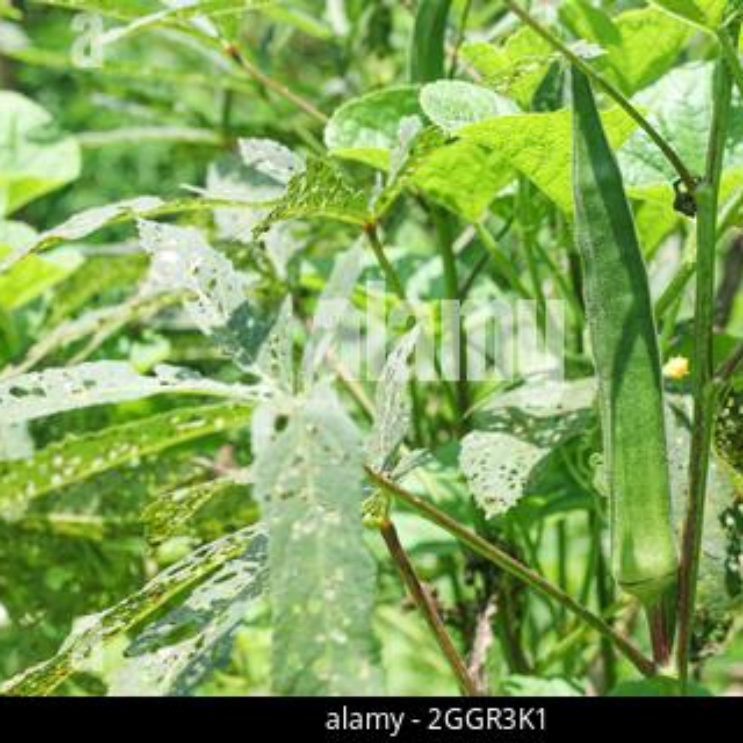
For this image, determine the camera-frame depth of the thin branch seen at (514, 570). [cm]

74.0

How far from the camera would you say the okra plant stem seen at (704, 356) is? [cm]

70.8

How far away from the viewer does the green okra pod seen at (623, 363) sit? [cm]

71.5

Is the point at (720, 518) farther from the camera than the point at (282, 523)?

Yes

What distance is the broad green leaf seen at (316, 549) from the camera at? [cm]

59.5

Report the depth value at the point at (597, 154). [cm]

71.7

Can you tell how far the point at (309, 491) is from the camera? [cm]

59.8

